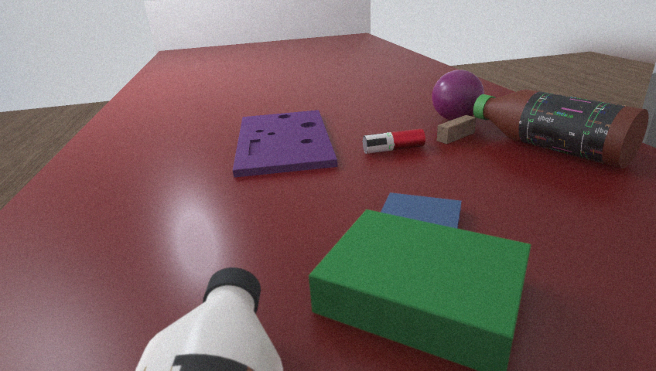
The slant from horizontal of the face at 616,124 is 51 deg.
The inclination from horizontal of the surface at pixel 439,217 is 0 deg.
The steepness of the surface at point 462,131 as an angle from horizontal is 90 deg.
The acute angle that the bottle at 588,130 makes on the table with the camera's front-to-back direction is 37 deg.
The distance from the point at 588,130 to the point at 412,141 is 7 inches.
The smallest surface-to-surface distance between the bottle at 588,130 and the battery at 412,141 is 3 inches.
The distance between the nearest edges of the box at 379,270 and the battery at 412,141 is 7 inches.
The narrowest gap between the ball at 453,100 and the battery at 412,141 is 3 inches.
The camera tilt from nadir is 63 deg.
